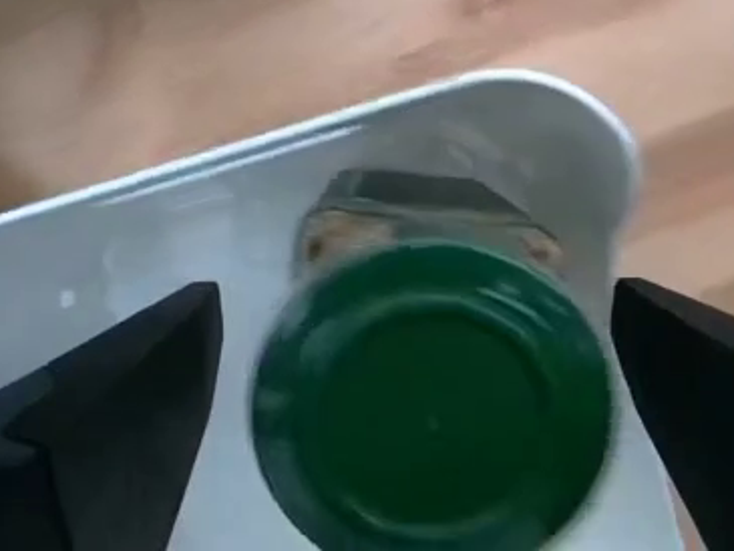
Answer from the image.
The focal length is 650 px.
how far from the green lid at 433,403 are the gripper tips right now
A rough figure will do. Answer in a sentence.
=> Distance from the claw tips to the green lid at 433,403 is estimated at 29 mm.
